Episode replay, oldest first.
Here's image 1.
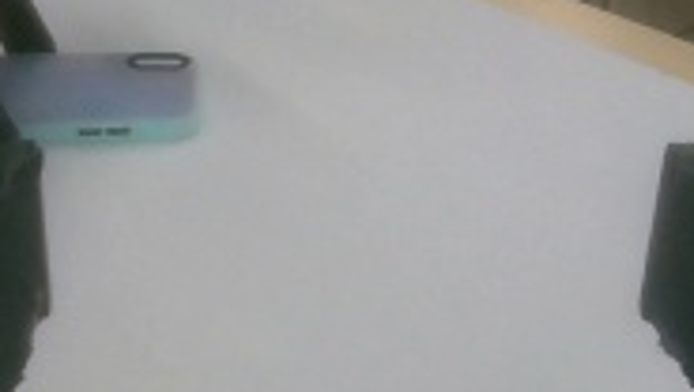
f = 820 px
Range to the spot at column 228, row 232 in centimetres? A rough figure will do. 32
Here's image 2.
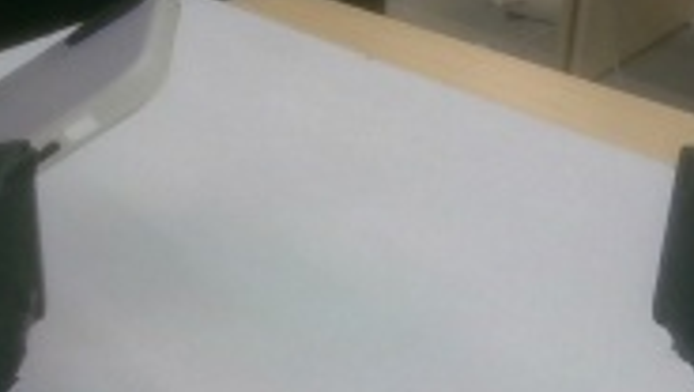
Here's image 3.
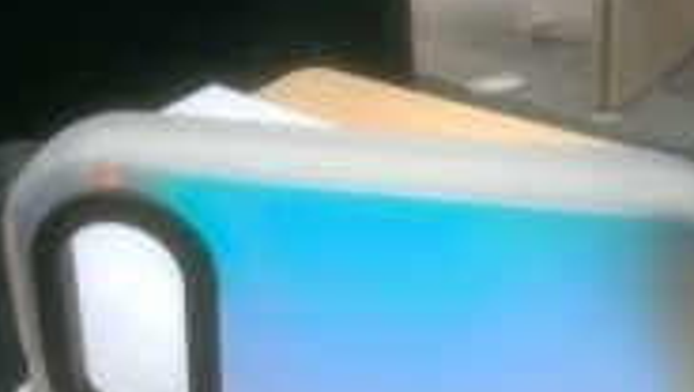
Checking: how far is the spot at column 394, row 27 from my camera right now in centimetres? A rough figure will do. 149
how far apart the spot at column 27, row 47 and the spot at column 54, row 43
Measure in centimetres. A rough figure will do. 5
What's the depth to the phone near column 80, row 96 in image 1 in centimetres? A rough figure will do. 39
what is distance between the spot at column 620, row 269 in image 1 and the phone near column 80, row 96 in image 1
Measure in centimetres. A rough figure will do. 25
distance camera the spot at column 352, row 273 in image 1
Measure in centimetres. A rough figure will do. 31
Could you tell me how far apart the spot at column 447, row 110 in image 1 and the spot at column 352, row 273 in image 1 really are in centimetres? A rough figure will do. 14
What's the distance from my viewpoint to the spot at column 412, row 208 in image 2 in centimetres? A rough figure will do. 39
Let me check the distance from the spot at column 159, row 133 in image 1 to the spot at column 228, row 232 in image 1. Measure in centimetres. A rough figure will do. 8
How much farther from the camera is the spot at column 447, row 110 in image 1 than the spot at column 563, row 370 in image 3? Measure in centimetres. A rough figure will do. 33
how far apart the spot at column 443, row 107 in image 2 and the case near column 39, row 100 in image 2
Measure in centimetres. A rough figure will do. 29
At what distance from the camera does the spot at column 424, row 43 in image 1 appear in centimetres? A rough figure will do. 48
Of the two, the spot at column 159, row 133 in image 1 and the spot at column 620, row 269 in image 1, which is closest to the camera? spot at column 620, row 269 in image 1
